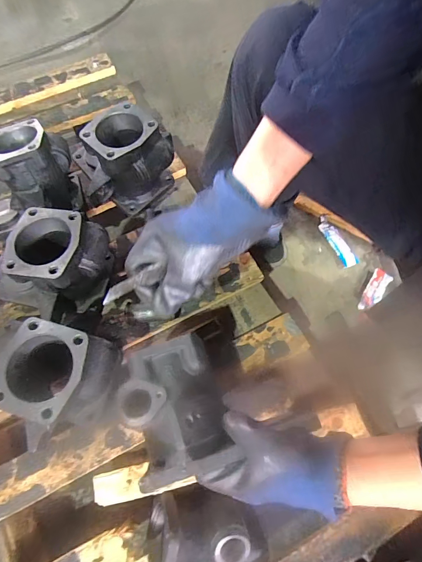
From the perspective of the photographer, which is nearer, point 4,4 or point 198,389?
point 198,389

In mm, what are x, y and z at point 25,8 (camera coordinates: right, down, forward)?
(-570, -836, 1019)

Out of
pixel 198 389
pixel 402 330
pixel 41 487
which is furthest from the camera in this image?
pixel 402 330

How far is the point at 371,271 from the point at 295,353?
0.29m

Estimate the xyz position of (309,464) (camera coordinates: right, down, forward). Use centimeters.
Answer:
(8.6, 16.1, 31.5)

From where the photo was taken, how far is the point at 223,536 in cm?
44.0

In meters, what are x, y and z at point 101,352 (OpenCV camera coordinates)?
(-0.134, 0.087, 0.423)

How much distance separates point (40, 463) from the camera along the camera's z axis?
0.46m

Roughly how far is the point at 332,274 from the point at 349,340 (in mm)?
136

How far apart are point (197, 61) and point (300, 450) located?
101.7cm

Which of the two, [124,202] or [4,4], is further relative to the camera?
[4,4]

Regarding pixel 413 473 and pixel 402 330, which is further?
pixel 402 330

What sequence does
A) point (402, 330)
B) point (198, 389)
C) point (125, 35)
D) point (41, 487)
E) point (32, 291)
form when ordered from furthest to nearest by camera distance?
point (125, 35) > point (402, 330) > point (32, 291) > point (41, 487) > point (198, 389)

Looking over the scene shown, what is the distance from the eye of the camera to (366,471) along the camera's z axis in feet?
1.00

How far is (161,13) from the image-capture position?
1.06 m

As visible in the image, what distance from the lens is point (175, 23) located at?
1038mm

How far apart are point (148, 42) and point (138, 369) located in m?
1.00

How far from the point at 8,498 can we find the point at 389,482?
0.44 m

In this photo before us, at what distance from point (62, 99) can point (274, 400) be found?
0.72m

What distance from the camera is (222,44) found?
979mm

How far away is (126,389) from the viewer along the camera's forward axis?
0.36 metres

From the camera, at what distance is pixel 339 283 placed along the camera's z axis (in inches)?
28.17

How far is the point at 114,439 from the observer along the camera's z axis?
1.563ft
